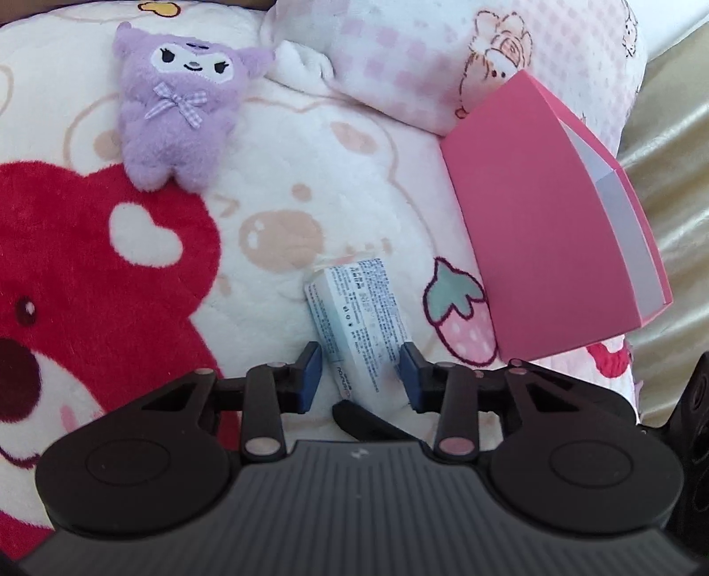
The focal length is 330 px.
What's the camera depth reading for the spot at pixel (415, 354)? 135 mm
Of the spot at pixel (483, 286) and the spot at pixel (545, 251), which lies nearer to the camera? the spot at pixel (545, 251)
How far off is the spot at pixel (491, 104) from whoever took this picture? 225 mm
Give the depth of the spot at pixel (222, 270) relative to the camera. 150 mm
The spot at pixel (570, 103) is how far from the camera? 326 mm
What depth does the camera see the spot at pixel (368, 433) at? 136 mm
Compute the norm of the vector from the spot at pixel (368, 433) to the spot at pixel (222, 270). 102 mm
